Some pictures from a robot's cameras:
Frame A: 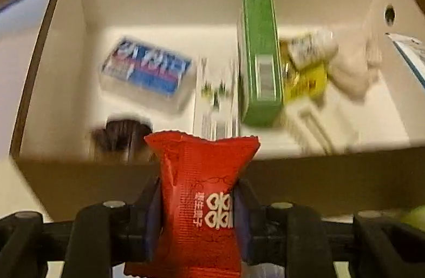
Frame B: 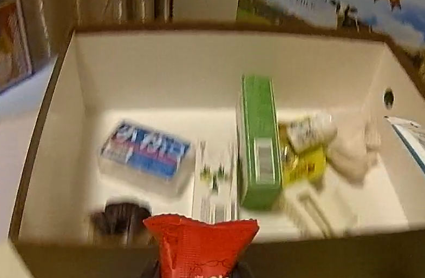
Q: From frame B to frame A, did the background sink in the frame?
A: no
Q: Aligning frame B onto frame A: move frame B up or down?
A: up
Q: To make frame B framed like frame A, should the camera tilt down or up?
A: down
